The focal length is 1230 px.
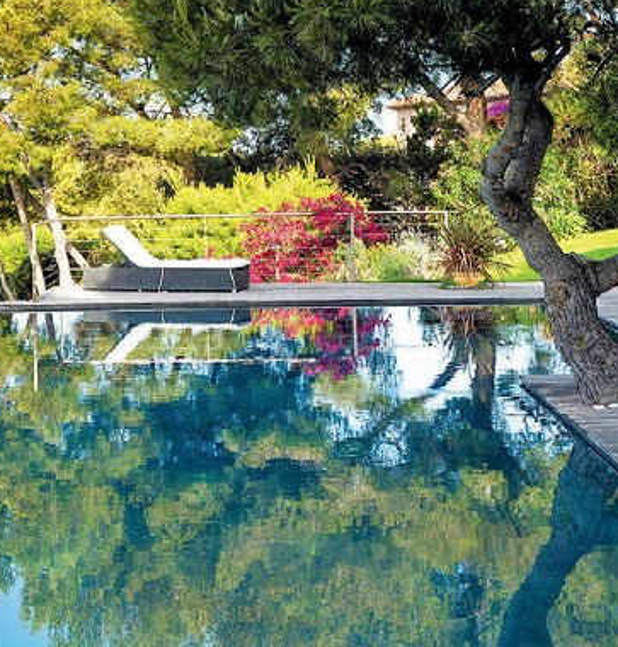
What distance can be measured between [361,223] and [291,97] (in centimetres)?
1118

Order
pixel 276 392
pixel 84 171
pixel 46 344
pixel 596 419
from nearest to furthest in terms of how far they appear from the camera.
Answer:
pixel 596 419 < pixel 276 392 < pixel 46 344 < pixel 84 171

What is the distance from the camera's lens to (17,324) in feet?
54.4

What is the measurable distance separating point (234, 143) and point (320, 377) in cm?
2199

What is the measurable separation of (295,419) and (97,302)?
8.73 m

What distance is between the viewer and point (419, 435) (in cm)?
908

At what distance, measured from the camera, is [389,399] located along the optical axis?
10.5 metres

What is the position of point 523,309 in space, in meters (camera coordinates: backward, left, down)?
(-16.04, -2.70, -0.18)

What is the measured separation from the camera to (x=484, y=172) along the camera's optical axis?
9221 mm

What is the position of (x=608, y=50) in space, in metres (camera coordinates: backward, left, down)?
(-9.58, -2.22, -2.04)

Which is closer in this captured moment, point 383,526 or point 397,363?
point 383,526

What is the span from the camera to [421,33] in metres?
8.75

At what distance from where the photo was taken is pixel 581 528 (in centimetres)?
667

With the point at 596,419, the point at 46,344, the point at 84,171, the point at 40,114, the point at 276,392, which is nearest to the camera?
the point at 596,419

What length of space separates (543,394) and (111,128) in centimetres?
1793

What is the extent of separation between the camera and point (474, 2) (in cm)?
829

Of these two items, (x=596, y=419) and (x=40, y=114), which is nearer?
(x=596, y=419)

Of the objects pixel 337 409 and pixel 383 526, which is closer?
pixel 383 526

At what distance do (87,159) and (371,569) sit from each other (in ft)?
87.4

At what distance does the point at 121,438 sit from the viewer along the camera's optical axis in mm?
9134

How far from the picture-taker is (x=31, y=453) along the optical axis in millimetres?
8729

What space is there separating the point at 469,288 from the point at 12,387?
7.83 metres

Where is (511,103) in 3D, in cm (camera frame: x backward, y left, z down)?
(-919, -145, -159)
